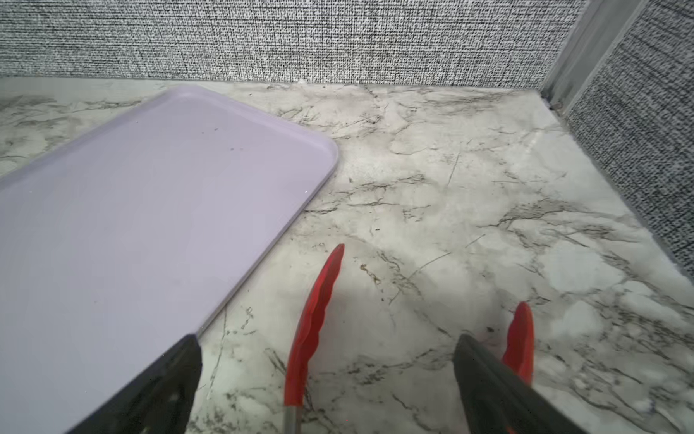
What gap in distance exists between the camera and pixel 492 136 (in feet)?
1.001

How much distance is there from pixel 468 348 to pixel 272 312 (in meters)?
0.130

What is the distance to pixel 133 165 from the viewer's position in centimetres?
25.2

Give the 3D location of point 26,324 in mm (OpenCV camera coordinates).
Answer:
(-216, 68, 162)

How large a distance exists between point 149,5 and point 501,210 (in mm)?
517

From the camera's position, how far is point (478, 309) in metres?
0.190

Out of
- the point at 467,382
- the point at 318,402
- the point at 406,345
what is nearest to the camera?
the point at 467,382

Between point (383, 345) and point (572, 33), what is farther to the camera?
point (572, 33)

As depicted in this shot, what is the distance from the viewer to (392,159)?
27.9cm

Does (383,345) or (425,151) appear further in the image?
(425,151)

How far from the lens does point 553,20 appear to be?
347 mm

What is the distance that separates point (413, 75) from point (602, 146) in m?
0.257

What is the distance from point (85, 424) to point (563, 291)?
25.8cm

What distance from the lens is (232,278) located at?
190 mm

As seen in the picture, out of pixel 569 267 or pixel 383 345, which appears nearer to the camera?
pixel 383 345

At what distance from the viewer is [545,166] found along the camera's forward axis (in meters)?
0.279

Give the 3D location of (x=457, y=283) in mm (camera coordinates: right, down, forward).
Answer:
(80, 45, 200)

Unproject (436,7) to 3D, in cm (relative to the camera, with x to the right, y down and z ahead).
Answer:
(11.6, -25.7, 33.5)

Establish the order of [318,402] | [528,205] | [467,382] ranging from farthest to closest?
1. [528,205]
2. [318,402]
3. [467,382]

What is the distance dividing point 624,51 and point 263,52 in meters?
0.462

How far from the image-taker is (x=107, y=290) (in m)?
0.179

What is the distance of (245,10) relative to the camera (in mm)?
341

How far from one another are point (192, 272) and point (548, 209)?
304 mm
